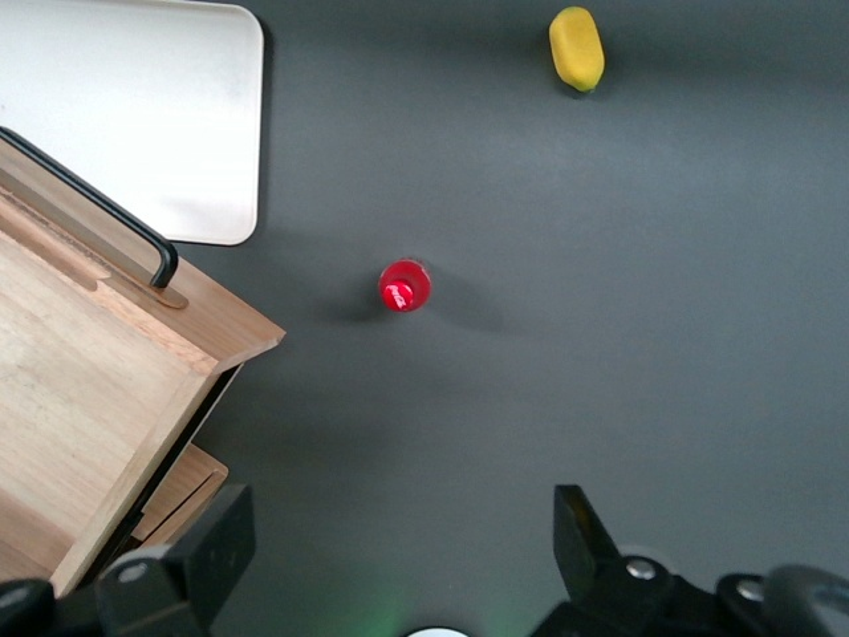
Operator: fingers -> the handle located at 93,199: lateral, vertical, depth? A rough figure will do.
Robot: left 230 mm, up 111 mm, forward 218 mm
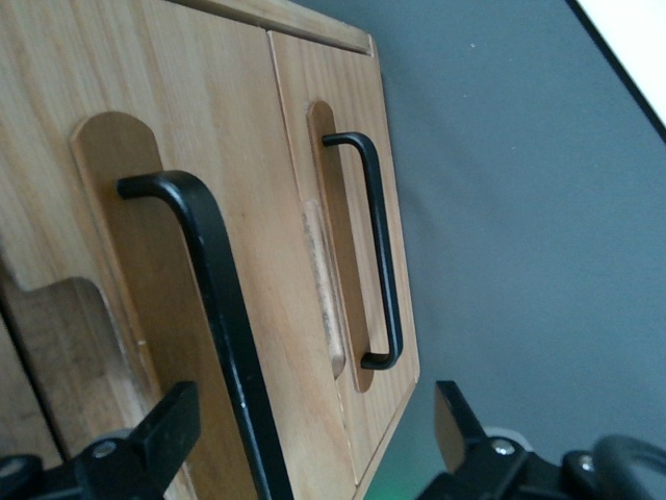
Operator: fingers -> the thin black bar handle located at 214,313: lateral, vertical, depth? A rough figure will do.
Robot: left 30 mm, up 36 mm, back 22 mm
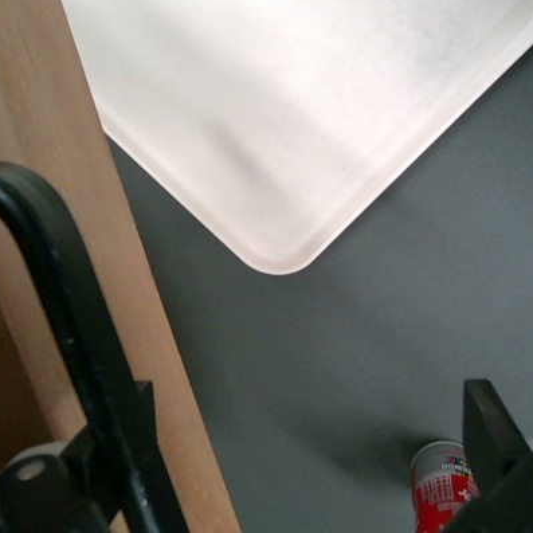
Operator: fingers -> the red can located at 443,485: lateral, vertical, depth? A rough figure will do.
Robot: right 80 mm, down 155 mm, forward 173 mm
